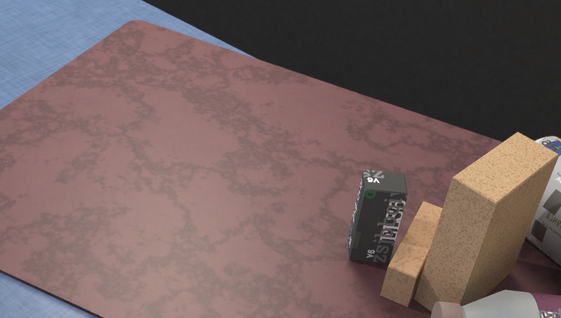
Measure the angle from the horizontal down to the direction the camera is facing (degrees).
37 degrees
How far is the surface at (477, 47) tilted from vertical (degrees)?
0 degrees
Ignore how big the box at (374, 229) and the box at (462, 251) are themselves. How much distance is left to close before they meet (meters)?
0.03 metres
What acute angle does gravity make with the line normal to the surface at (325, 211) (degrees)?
0 degrees
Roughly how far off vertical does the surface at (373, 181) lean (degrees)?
90 degrees
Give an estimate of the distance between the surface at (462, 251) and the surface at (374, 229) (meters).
0.07 metres
